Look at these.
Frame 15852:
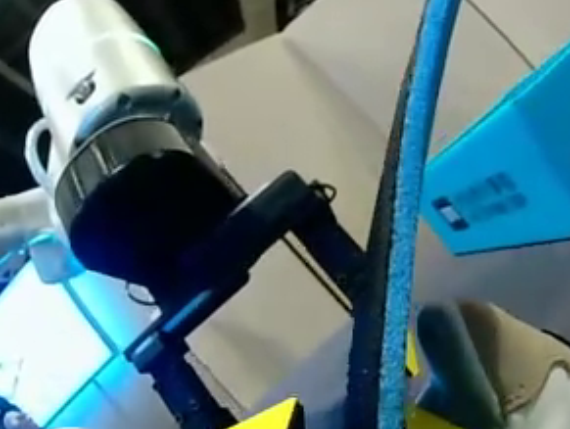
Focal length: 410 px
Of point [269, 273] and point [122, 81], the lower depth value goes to point [122, 81].
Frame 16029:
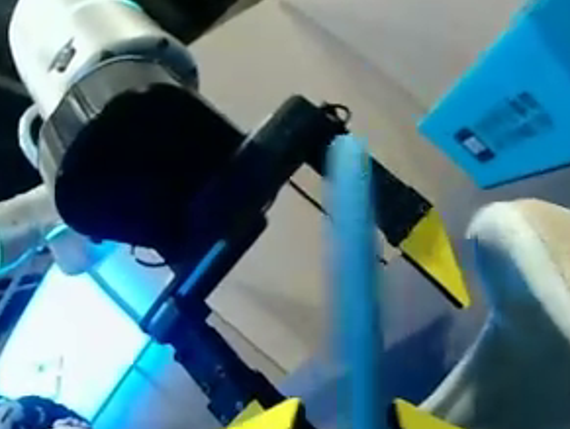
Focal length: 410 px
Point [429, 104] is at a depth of 1.78 m.
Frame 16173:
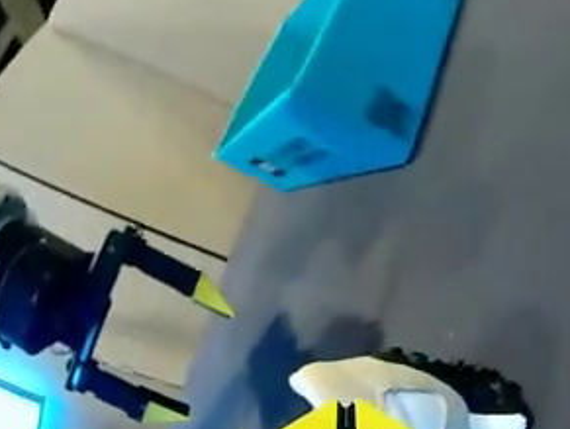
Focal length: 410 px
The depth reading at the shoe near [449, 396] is 0.17 m.
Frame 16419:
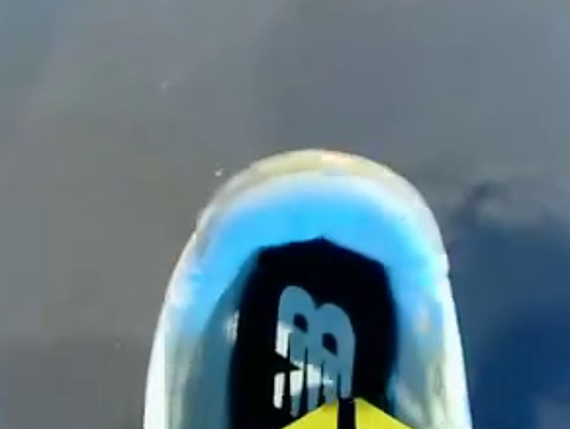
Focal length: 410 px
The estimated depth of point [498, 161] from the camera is 0.21 m.
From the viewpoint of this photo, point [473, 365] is 0.18 m away.
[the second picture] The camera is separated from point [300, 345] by 1.85 m.
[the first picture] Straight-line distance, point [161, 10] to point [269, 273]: 4.13 m.
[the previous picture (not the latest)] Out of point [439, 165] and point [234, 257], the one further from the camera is point [234, 257].
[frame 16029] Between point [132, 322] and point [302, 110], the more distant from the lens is point [132, 322].
